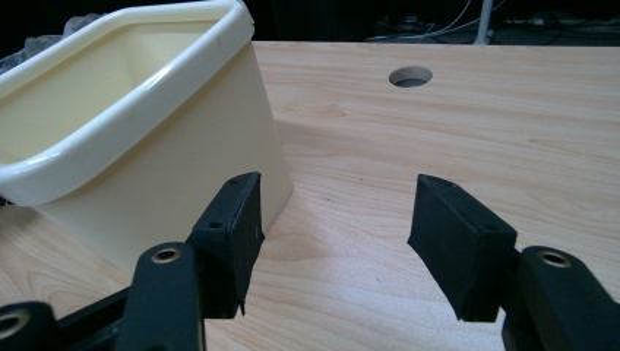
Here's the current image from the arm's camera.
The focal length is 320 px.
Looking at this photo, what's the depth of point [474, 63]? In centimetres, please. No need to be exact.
37 cm
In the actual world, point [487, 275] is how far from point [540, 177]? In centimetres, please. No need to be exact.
22 cm
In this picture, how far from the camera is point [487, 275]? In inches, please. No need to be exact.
3 in
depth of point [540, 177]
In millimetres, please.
241 mm
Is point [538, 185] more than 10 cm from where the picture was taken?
yep
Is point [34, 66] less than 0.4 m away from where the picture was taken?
yep
